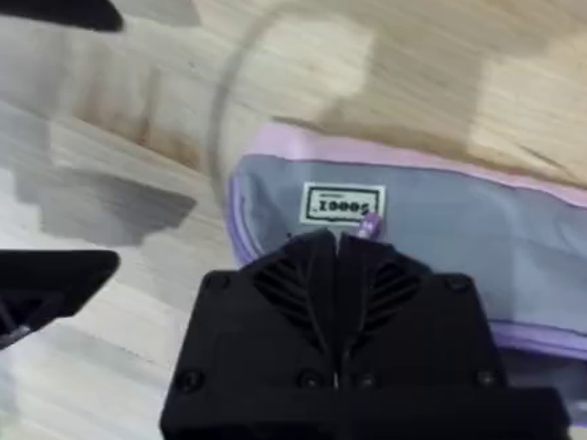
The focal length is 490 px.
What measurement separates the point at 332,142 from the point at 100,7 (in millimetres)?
119

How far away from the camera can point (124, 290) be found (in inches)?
12.77

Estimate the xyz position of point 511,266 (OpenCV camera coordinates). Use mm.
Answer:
(97, 21, 210)

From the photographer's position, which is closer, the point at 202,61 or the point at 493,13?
the point at 493,13

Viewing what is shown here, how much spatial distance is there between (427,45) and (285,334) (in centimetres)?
18.5

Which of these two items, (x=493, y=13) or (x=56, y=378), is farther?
(x=56, y=378)

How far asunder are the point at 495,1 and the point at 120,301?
283 mm

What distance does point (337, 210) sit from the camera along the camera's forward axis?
230 millimetres

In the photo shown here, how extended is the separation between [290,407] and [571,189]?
8.63 inches

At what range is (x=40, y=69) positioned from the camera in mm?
284

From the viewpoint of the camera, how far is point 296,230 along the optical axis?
23.1 cm

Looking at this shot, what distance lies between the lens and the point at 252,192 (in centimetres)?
23.7

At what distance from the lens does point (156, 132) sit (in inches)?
11.23

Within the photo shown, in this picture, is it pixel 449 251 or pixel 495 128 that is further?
pixel 495 128

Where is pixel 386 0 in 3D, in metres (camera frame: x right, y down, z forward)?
(0.048, -0.112, 0.242)

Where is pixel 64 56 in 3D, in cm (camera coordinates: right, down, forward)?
(-12.6, -9.1, 27.9)

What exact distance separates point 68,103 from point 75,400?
0.690 feet

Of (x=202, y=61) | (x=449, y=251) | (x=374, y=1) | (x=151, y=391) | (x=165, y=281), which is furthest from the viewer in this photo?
(x=151, y=391)

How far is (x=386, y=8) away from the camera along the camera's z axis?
244 mm

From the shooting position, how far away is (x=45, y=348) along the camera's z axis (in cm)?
35.0

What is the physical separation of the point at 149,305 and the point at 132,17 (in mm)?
174

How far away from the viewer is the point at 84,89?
284 millimetres

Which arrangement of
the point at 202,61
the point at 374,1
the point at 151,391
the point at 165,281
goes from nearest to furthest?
the point at 374,1 → the point at 202,61 → the point at 165,281 → the point at 151,391
